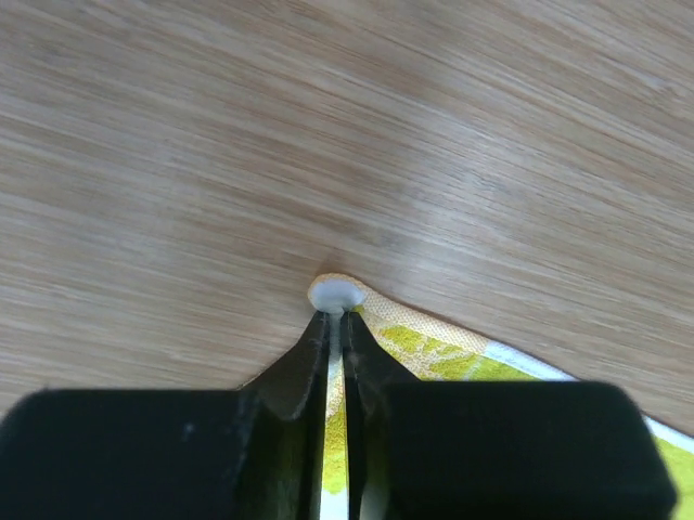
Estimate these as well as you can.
Operator: How far is pixel (528, 172) beyond pixel (189, 434) as seen from the camera, in meters?
Robot: About 0.097 m further away.
Operator: How far is pixel (671, 224) beyond pixel (664, 67) as seen from the camera, in meters?
Robot: About 0.028 m further away.
Operator: Give an estimate of the distance between pixel (664, 67) and pixel (528, 172). Measure in meters.
Robot: Around 0.043 m, point to point.
Operator: Could you estimate how far pixel (155, 65) is from the camera, in meters?
Robot: 0.105 m, roughly.
Operator: Guess how far pixel (676, 24) is from the lens. Measure in meters.
Robot: I'd say 0.109 m.
Operator: Pixel (671, 224) from pixel (189, 434), distance, in meters?
Robot: I'd say 0.166 m.
Operator: Checking: how far is pixel (447, 92) from my camera right now, in meters?
Robot: I'd say 0.114 m.
